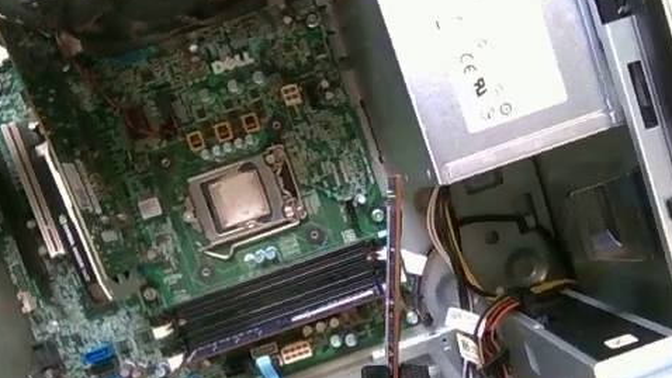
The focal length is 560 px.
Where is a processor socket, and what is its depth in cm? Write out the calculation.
Position in the image: (248, 200)
Opposite edges: (196, 223), (295, 185)
Apparent span = √((295 - 196)² + (223 - 185)²) = 106 px
Actual span ≈ 6.8 cm
Distance from the camera = focal length × actual span / apparent span = 560 × 6.8 / 106 = 35.9 cm
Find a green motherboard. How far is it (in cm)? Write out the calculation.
Position in the image: (207, 151)
Opposite edges: (0, 248), (359, 121)
Apparent span = √((359 - 0)² + (248 - 121)²) = 381 px
Actual span ≈ 24.6 cm
Distance from the camera = focal length × actual span / apparent span = 560 × 24.6 / 381 = 36.2 cm
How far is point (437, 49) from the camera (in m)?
0.220
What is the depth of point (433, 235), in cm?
36.9
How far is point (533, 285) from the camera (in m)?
0.378
